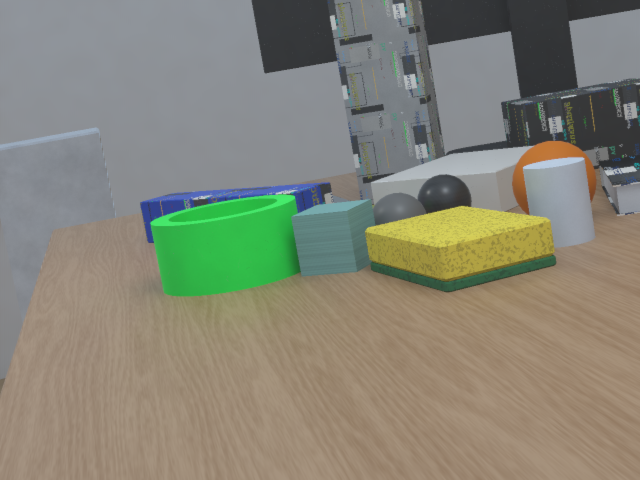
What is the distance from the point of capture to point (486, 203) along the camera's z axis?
0.950 metres

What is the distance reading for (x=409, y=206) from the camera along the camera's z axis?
0.846 metres

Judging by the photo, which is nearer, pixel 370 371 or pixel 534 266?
pixel 370 371

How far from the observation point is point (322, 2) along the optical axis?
1.264 metres

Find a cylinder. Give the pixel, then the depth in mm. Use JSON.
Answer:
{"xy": [561, 198], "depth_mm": 774}

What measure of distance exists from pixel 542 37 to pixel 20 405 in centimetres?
76.0

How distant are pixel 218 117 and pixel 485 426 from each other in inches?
142.37

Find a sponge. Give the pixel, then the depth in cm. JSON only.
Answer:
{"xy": [461, 247], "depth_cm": 70.6}

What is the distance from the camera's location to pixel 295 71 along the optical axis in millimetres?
4146

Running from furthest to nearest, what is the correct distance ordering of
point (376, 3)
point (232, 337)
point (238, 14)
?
point (238, 14)
point (376, 3)
point (232, 337)

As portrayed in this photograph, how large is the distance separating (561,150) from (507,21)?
443 mm

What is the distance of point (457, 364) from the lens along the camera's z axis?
559 mm

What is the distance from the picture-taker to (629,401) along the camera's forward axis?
0.469 metres

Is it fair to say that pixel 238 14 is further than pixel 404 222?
Yes

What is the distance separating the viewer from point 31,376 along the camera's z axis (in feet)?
2.230

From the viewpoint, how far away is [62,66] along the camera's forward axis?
3798 mm

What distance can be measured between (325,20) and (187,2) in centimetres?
277.9

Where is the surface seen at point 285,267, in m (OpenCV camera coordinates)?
(-0.023, 0.018, 0.836)

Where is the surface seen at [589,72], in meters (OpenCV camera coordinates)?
(1.004, -0.624, 4.687)
